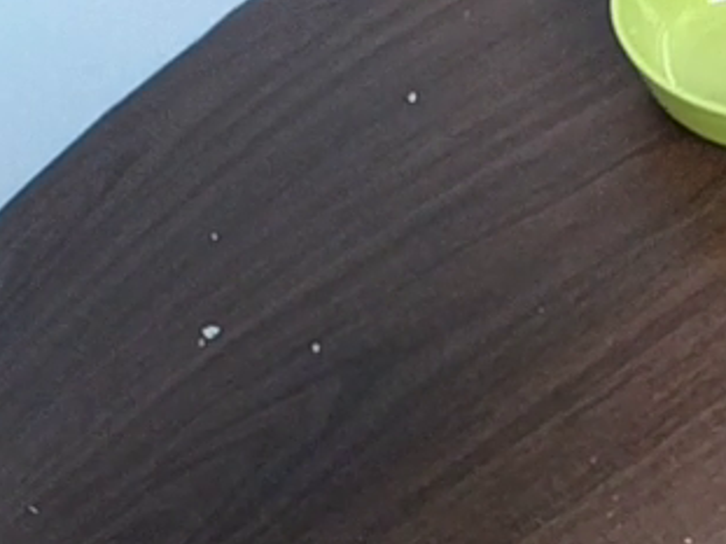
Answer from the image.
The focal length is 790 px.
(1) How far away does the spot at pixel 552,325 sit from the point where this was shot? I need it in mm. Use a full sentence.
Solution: The picture puts the spot at pixel 552,325 at a depth of 287 mm.
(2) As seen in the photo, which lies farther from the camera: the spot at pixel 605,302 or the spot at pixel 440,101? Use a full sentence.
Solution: Of the spot at pixel 605,302 and the spot at pixel 440,101, the camera is farther from the spot at pixel 440,101.
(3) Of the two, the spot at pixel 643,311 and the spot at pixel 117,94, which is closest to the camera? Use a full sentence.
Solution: In the comparison between the spot at pixel 643,311 and the spot at pixel 117,94, the closer to the camera is the spot at pixel 643,311.
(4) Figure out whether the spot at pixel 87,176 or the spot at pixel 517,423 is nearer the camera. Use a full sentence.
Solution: Checking the spot at pixel 517,423 against the spot at pixel 87,176, the one with less depth is the spot at pixel 517,423.
